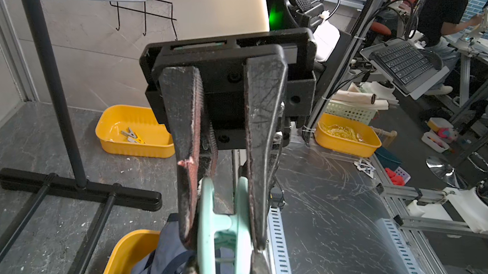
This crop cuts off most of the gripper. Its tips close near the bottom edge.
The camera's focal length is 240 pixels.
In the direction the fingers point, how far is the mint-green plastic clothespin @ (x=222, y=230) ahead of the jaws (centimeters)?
0.6 cm

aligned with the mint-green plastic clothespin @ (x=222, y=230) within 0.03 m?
Yes

